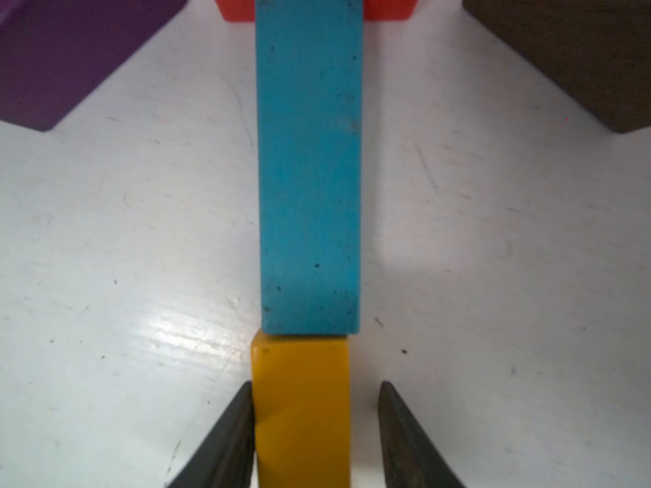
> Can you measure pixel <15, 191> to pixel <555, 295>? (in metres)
0.185 m.
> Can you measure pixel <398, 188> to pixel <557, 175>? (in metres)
0.053 m.
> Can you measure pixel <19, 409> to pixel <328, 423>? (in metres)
0.111 m.
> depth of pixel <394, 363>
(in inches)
3.9 in.
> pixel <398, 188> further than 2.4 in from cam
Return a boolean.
True
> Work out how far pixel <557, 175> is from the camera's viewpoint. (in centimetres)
9.5 cm.
